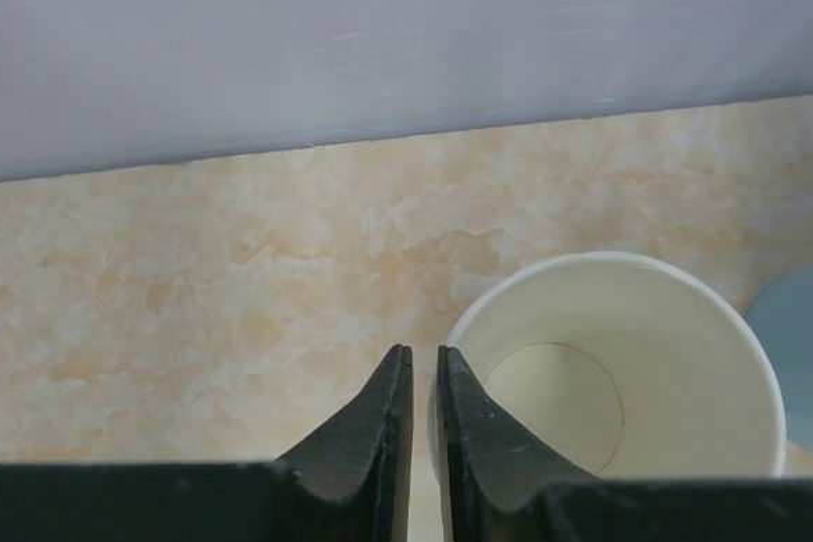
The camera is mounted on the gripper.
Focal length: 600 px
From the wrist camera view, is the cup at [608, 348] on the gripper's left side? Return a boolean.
False
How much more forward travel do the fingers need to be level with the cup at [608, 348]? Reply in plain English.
The cup at [608, 348] is 1.6 inches ahead.
